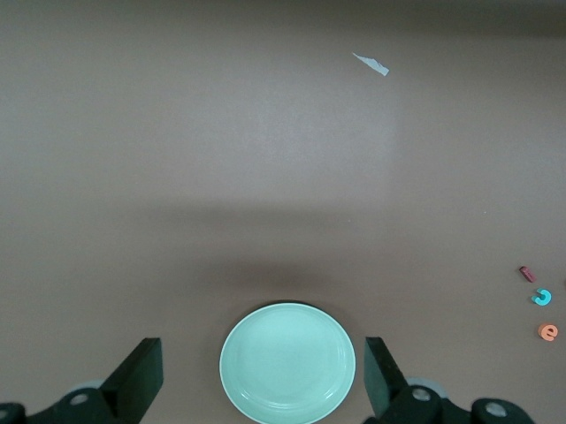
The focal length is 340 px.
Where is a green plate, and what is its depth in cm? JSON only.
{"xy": [287, 358], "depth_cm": 51.7}
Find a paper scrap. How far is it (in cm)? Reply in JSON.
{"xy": [368, 61], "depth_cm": 46.4}
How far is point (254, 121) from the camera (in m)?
0.471
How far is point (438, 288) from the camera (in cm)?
51.4
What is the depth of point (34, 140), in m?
0.465
